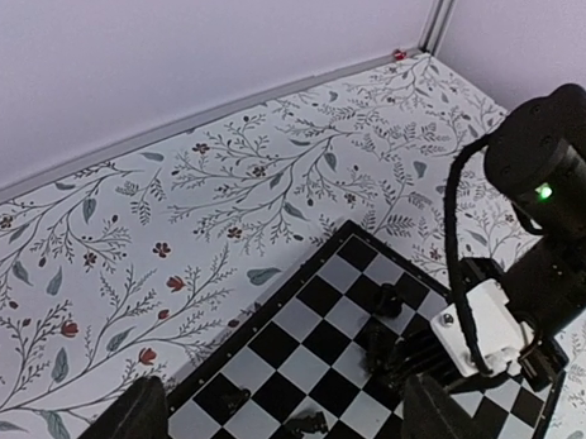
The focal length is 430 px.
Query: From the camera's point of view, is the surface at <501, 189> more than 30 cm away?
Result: no
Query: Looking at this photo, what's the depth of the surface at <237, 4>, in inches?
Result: approximately 18.4 in
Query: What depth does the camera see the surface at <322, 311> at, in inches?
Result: approximately 14.6 in
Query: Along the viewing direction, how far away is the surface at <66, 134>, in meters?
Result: approximately 0.442 m
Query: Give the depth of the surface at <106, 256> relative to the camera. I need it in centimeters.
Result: approximately 38.6 cm
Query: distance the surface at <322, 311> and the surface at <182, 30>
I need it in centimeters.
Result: approximately 33.9 cm
